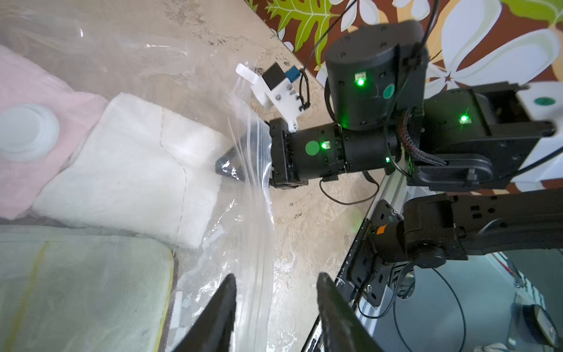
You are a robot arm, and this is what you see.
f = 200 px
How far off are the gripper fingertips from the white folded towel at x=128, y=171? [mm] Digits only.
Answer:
235
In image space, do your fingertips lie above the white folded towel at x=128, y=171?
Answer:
no
